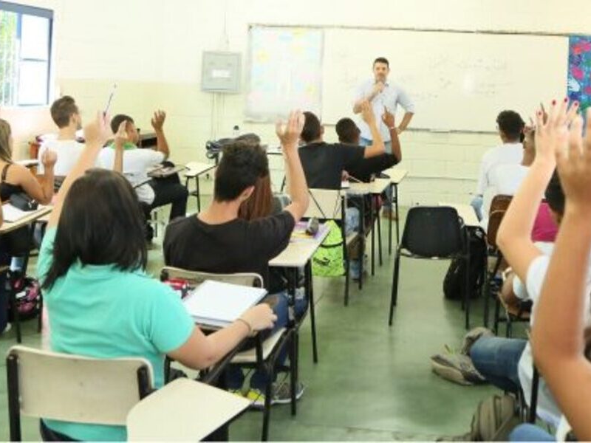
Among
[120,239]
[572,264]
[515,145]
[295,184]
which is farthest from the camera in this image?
[515,145]

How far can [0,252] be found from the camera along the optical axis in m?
4.01

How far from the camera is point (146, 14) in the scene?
871 centimetres

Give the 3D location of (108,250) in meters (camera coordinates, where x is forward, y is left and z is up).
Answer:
(1.92, 0.47, -0.07)

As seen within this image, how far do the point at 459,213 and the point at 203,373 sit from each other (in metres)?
2.95

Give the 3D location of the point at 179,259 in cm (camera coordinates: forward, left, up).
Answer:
(295, 45, -15)

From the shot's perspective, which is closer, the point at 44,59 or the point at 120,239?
the point at 120,239

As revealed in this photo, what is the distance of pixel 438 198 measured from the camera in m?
8.83

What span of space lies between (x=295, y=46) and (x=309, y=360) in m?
5.45

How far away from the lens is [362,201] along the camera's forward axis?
17.3 ft

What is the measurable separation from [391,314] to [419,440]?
63.6 inches

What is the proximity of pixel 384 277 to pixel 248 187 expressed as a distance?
3042 mm

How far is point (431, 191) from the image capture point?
8.81 meters

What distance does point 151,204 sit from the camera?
597cm

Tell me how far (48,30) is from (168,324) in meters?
6.46

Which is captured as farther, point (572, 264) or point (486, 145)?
point (486, 145)

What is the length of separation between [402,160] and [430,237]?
13.7ft

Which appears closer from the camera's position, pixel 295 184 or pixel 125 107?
pixel 295 184

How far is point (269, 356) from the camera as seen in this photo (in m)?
2.68

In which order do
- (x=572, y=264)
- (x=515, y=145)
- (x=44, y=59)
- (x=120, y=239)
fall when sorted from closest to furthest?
(x=572, y=264) → (x=120, y=239) → (x=515, y=145) → (x=44, y=59)

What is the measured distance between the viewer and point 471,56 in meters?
8.44

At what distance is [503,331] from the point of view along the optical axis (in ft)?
14.9

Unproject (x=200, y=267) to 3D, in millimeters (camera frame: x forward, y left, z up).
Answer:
(2926, 367, -179)
